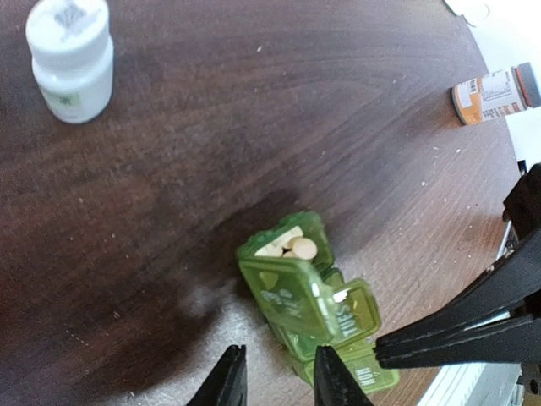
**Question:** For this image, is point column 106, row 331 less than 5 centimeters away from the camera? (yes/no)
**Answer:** No

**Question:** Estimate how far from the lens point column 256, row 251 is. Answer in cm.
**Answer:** Around 11.1 centimeters.

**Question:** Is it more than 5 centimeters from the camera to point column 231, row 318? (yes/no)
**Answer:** Yes

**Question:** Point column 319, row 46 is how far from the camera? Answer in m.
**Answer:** Close to 0.169 meters.

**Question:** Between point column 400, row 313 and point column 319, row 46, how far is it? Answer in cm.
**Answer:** Estimated: 19.9 centimeters.

